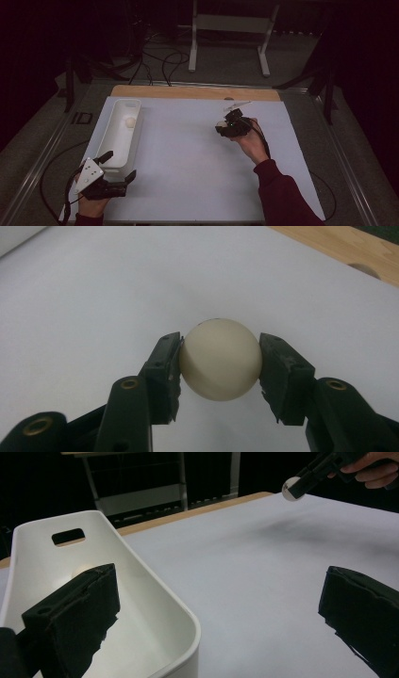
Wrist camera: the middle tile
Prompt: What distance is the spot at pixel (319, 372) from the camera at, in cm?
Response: Close to 19.3 cm.

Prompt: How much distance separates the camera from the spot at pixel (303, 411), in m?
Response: It's 0.075 m away.

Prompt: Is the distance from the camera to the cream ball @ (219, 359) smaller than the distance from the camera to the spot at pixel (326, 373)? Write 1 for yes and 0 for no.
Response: 1

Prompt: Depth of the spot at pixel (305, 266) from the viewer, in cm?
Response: That's 24.5 cm.

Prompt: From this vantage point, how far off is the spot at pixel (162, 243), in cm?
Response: Looks like 26.6 cm.

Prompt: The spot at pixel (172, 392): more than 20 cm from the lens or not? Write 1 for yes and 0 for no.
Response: 0

